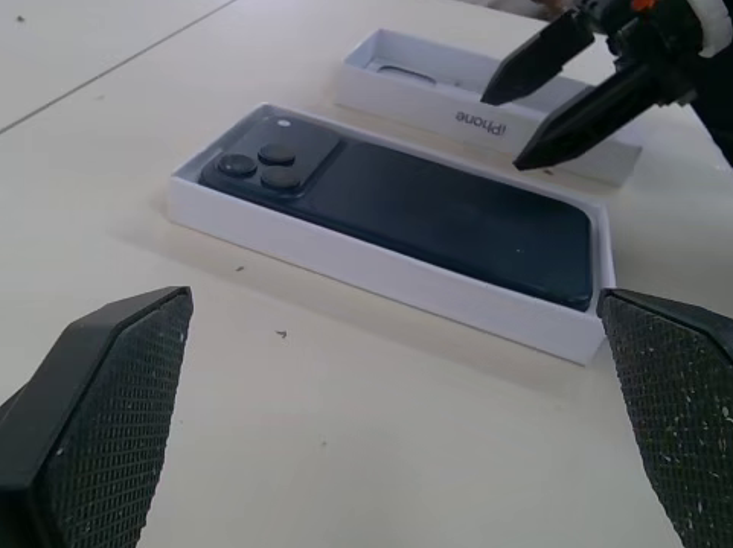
<question>Give me the range from the camera to the white box at (313, 232). Use cm.</question>
<answer>about 22.4 cm</answer>
<question>What's the z-distance of the spot at pixel (430, 251) from the camera in cm?</question>
<answer>about 22.5 cm</answer>
<question>How long would a straight line from the white box at (313, 232) to the spot at pixel (724, 175) be in cm?</question>
<answer>about 31.3 cm</answer>
